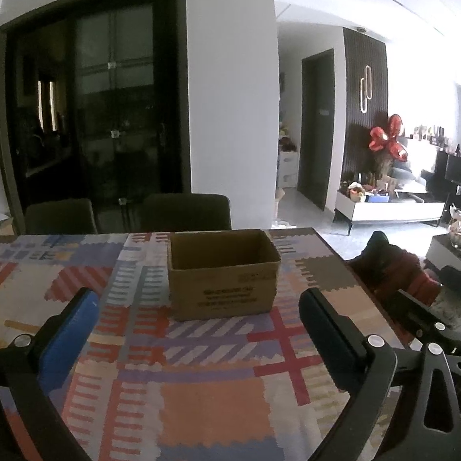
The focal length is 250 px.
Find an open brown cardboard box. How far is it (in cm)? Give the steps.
Pixel: (222, 280)
Edge pixels: (168, 277), (278, 271)
Size in pixels = √((278 - 168)² + (277 - 271)²) = 110 px
Real size ≈ 22.3 cm
Depth = focal length · real size / size in pixels = 250 · 22.3 / 110 = 50.7 cm
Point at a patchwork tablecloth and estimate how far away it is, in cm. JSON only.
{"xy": [210, 400], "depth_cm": 34.3}
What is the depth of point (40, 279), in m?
0.65
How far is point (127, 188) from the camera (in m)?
1.75
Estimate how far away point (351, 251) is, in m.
2.02
